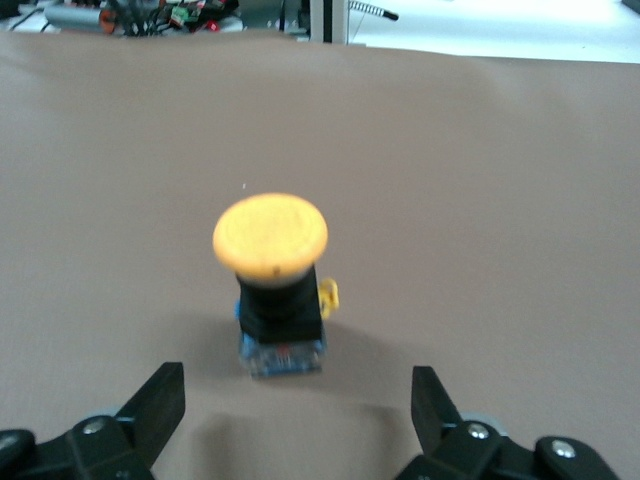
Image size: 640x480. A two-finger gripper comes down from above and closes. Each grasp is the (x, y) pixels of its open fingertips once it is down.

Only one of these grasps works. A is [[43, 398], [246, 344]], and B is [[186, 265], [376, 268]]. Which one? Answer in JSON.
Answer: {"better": "B", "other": "finger_hits_object"}

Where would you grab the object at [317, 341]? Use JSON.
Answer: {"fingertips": [[203, 322], [345, 258]]}

